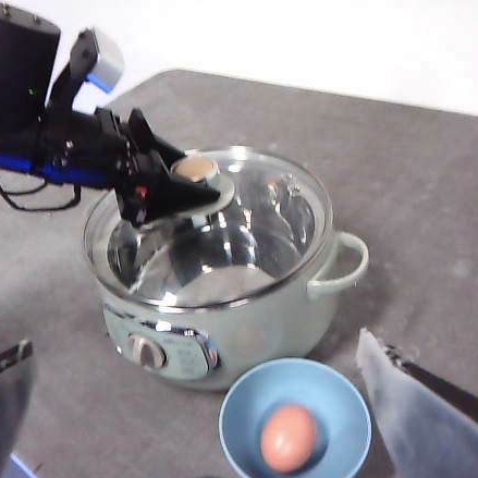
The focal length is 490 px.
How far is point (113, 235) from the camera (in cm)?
50.4
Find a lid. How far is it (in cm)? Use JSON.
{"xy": [260, 229], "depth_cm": 56.1}
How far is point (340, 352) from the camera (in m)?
0.500
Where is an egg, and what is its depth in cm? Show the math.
Location: (287, 436)
Edge pixels: (275, 470), (301, 405)
Apparent span = sqrt((301 - 275)**2 + (470 - 405)**2) = 70 px
Physical span ~ 5.8 cm
Distance = focal length * physical span / apparent span = 490 * 5.8 / 70 = 40.6 cm
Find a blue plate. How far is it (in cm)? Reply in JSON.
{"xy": [237, 436], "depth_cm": 41.8}
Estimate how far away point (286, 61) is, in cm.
91.6
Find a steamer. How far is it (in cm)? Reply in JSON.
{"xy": [281, 316], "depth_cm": 41.8}
